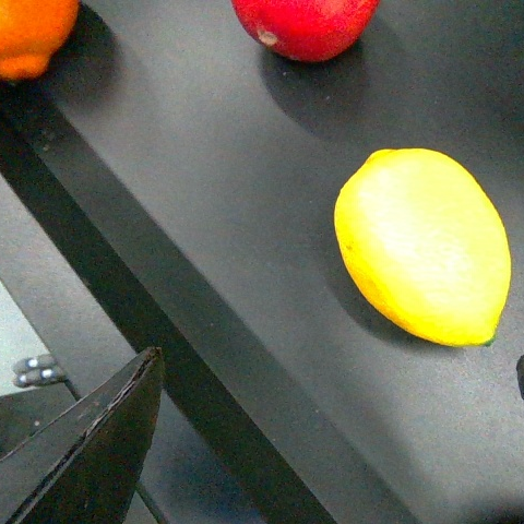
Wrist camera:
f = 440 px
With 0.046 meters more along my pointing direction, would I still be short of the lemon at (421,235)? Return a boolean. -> true
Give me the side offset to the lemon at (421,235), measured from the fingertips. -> 0.035 meters right
